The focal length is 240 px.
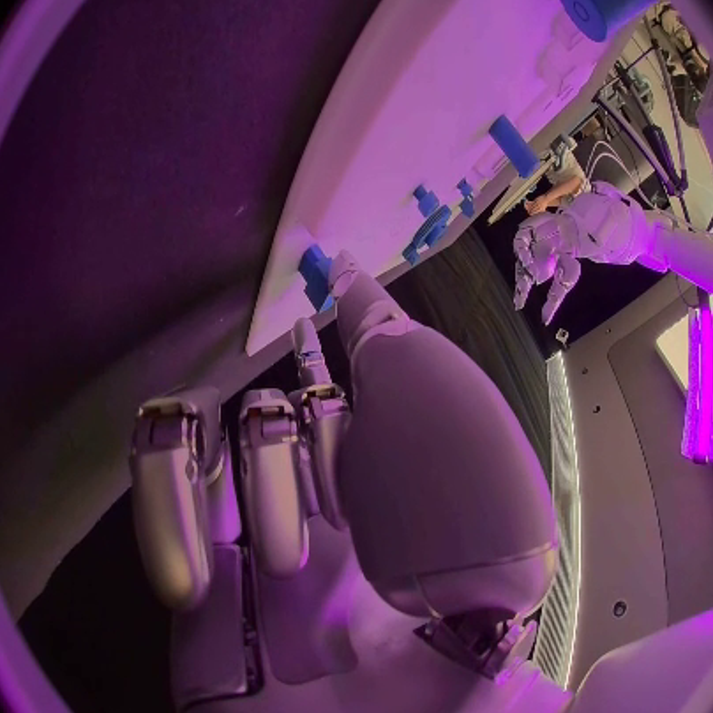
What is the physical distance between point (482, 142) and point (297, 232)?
5.78 inches

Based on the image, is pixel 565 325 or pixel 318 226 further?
pixel 565 325

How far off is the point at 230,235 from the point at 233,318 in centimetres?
5.8

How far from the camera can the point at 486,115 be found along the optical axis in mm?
99

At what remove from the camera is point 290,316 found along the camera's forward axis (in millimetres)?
197

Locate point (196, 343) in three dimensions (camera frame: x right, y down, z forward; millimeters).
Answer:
(-92, -7, 120)

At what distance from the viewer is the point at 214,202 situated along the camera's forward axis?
0.07 meters

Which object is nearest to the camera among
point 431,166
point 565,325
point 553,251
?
point 431,166

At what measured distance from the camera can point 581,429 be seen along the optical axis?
1465 mm

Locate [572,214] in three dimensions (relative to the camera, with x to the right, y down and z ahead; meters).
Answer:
(0.351, -0.193, 0.267)

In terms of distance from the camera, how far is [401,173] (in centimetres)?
10.6

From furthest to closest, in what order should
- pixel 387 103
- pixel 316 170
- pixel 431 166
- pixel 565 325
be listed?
pixel 565 325
pixel 431 166
pixel 316 170
pixel 387 103

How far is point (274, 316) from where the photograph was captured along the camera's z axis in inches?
6.69

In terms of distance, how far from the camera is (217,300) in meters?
0.11

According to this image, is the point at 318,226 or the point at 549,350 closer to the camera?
the point at 318,226

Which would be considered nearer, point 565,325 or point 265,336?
point 265,336

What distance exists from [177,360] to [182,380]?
0.03 meters

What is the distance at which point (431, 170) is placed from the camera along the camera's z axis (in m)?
0.13

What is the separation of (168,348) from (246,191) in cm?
7.5

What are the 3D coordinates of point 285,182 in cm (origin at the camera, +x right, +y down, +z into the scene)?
(-3.0, -5.7, 8.7)

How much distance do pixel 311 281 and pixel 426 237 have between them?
198 mm

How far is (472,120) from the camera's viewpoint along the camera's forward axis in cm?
9.7
